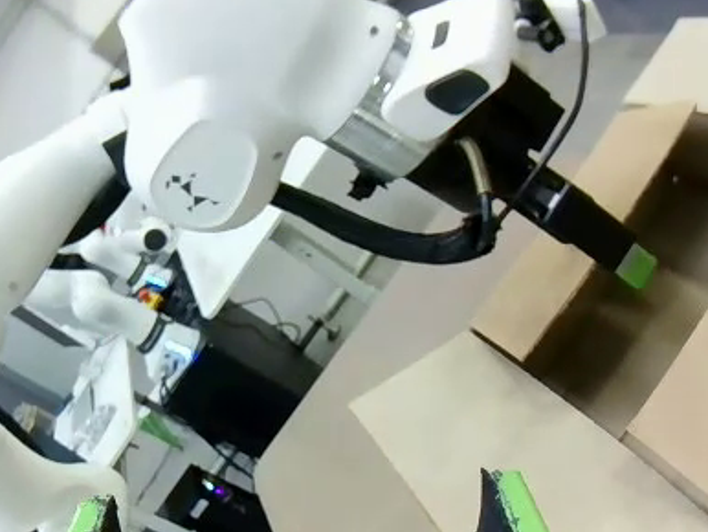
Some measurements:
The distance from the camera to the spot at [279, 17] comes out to 32 cm.
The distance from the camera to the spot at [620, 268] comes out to 37 cm.
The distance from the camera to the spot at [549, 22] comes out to 36 cm.
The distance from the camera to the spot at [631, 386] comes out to 52 cm.
